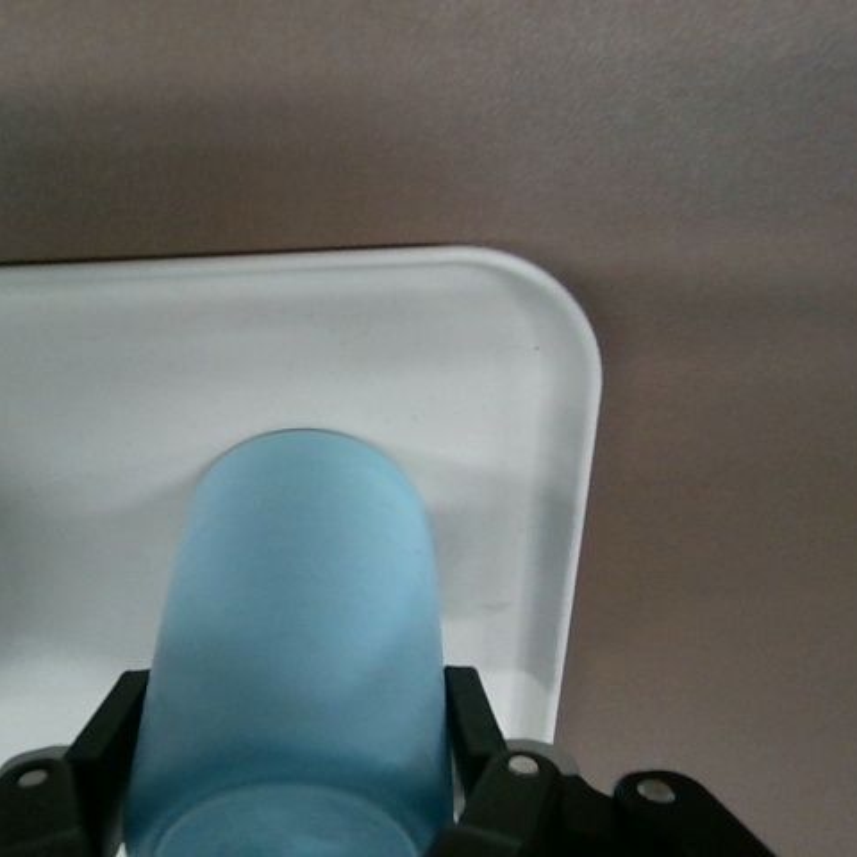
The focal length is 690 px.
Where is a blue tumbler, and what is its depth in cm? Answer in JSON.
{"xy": [293, 736], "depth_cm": 10.9}
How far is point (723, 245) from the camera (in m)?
0.161
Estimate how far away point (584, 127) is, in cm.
14.9
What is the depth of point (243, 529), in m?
0.149
